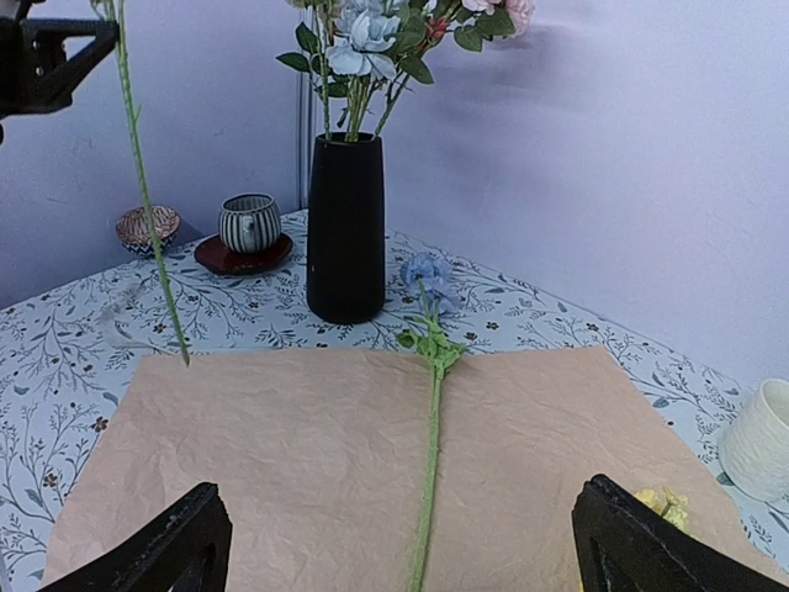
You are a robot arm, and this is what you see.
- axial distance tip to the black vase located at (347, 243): 14.4 in
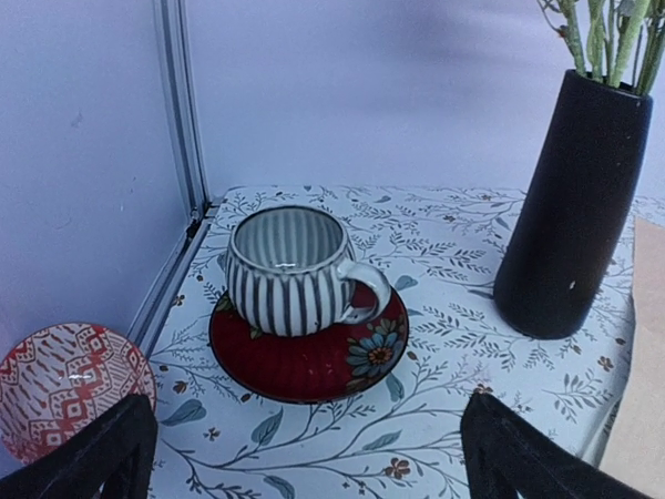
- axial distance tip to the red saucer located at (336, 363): 5.4 in
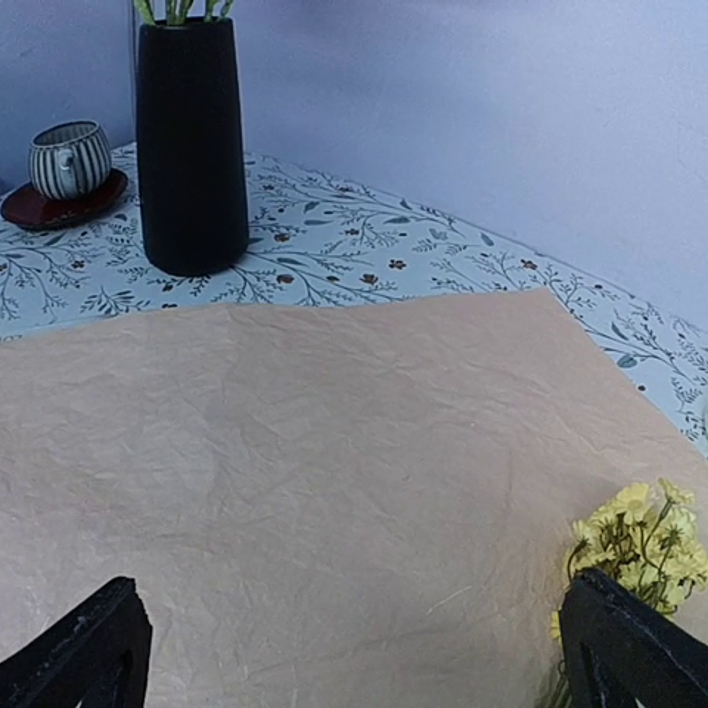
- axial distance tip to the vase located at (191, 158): 12.6 in
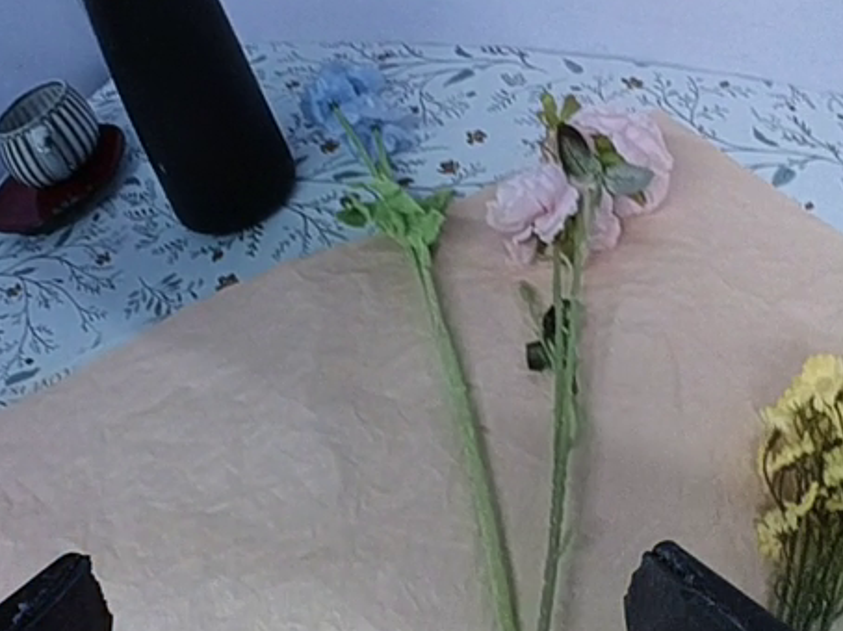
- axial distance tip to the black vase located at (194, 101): 12.8 in
